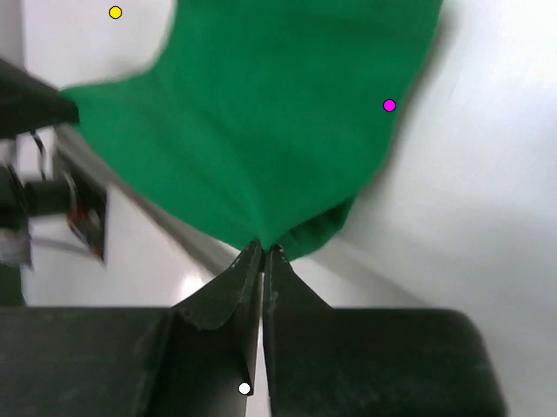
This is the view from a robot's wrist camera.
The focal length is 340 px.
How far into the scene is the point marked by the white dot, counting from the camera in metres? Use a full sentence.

The camera sees the point marked by the white dot at a depth of 0.094 m.

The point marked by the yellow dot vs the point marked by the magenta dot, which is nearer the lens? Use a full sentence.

Of the point marked by the yellow dot and the point marked by the magenta dot, the lower depth value goes to the point marked by the magenta dot.

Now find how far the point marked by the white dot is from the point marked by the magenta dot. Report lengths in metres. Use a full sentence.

The vector from the point marked by the magenta dot to the point marked by the white dot has a length of 0.141 m.

